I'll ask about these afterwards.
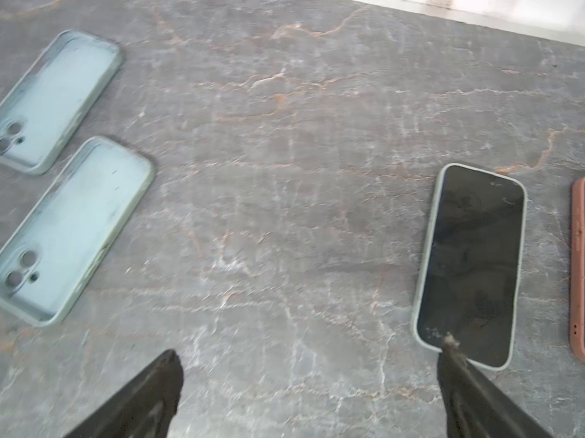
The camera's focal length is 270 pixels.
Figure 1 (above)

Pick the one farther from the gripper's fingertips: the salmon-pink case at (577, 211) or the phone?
The salmon-pink case
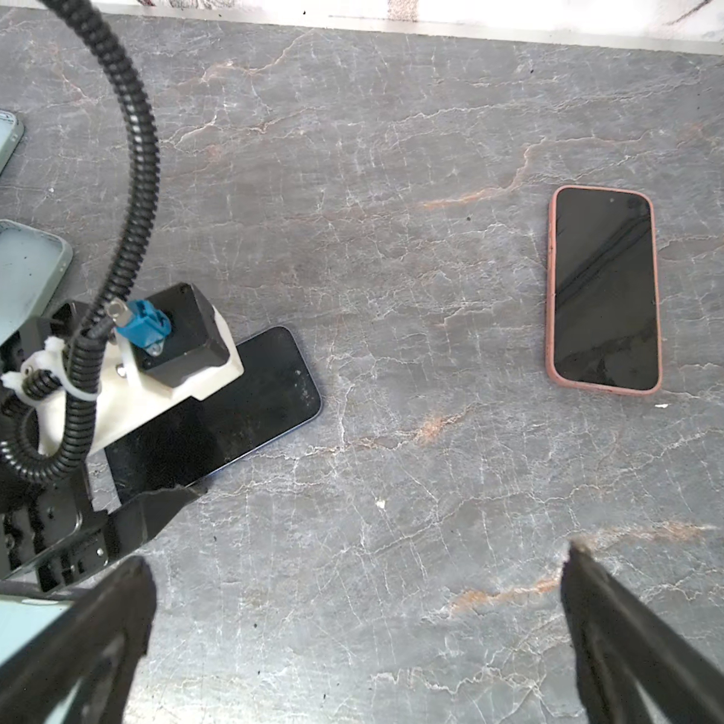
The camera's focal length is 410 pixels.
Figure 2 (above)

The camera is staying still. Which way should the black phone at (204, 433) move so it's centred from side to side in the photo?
Right
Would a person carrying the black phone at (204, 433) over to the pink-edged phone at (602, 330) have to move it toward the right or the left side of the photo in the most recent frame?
Right
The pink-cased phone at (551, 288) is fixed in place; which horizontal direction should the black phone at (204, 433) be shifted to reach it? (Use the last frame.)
Right
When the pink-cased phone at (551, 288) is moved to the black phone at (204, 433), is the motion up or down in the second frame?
Down
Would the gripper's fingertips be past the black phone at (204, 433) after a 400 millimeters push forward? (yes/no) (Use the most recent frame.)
Yes
